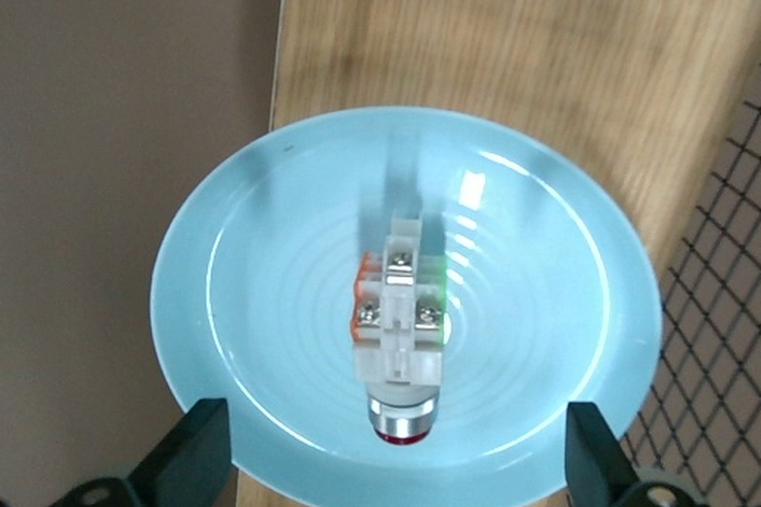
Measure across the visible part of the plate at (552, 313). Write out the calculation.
True size ≈ 18.0 cm
Edges: (152, 316), (659, 316)
Size in pixels = 659 - 152 = 507 px
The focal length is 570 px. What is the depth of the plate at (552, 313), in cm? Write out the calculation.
Depth = focal length * true size / size in pixels = 570 * 18.0 / 507 = 20.2 cm
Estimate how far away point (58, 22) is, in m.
0.334
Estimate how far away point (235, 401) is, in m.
0.237
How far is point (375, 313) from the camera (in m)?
0.183
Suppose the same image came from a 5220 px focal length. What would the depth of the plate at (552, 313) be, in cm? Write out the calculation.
Depth = focal length * true size / size in pixels = 5220 * 18.0 / 507 = 185.3 cm
